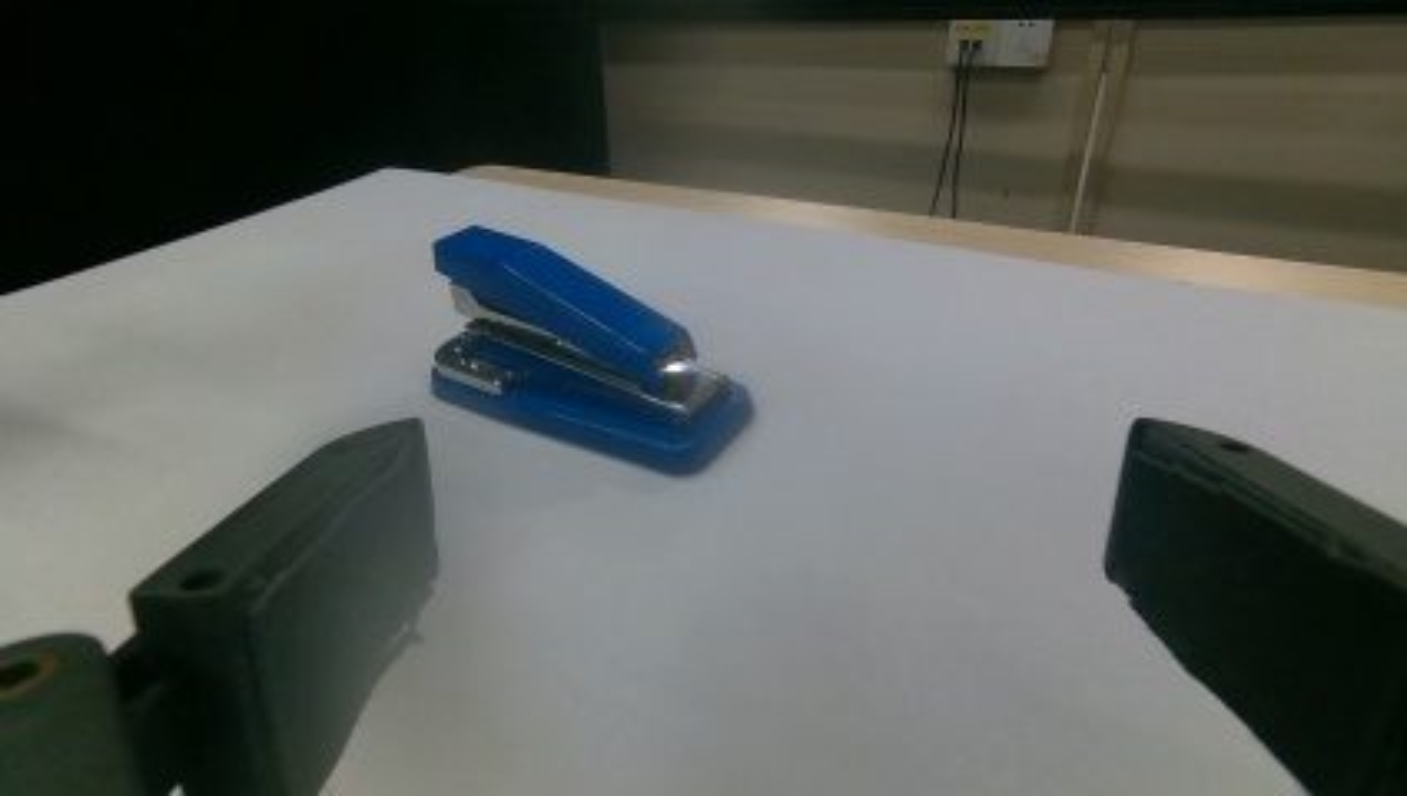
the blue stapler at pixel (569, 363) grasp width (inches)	2.3
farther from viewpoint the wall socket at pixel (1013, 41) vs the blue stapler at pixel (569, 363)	wall socket
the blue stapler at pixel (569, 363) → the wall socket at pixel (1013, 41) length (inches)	51.7
